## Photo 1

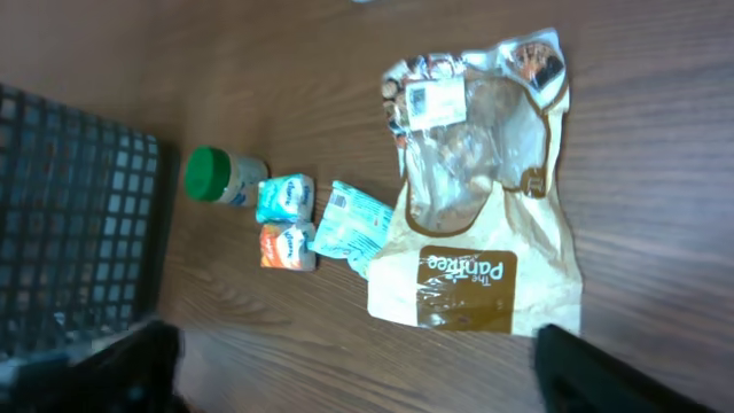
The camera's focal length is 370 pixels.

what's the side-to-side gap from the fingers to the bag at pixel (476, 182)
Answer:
right 8.5 cm
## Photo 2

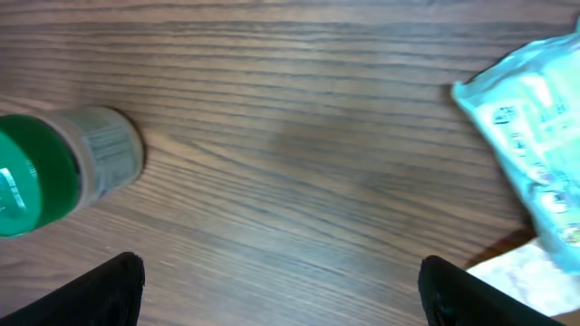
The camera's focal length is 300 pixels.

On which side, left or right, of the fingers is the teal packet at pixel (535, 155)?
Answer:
right
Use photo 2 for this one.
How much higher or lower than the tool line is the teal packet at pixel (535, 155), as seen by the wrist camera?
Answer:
up 1.1 cm
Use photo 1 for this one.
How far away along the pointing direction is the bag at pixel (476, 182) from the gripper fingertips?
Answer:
19.5 cm
